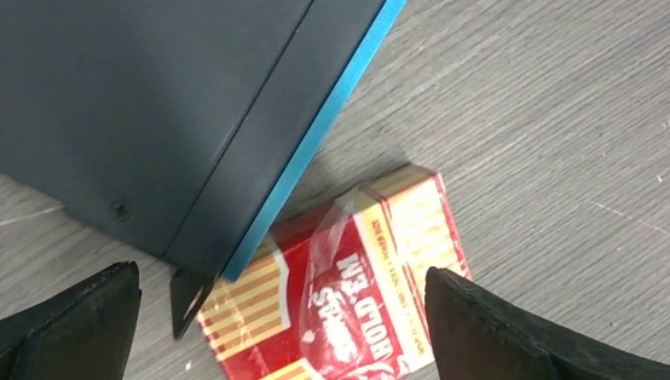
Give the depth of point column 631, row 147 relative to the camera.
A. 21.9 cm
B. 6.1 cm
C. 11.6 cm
A.
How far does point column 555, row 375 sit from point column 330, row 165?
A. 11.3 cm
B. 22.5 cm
A.
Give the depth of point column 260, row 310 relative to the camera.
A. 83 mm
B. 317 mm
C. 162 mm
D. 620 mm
C.
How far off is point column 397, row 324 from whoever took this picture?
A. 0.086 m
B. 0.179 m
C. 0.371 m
B.
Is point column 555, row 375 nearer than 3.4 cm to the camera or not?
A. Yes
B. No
B.
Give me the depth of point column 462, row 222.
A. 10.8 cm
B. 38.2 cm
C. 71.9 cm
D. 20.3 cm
D.
